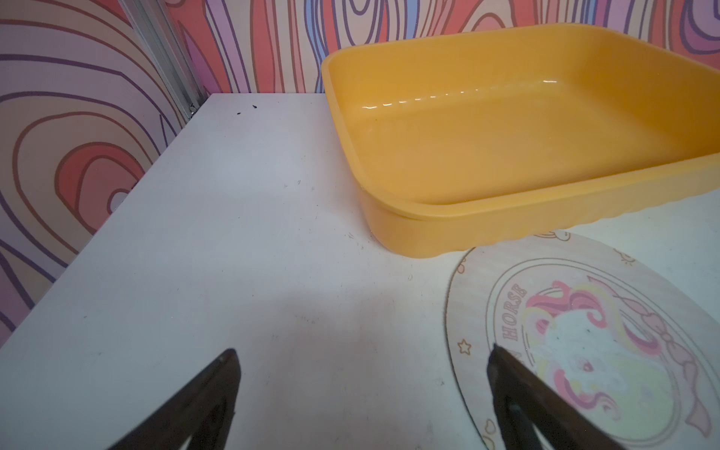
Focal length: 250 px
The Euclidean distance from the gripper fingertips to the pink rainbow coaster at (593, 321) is seventeen centimetres.
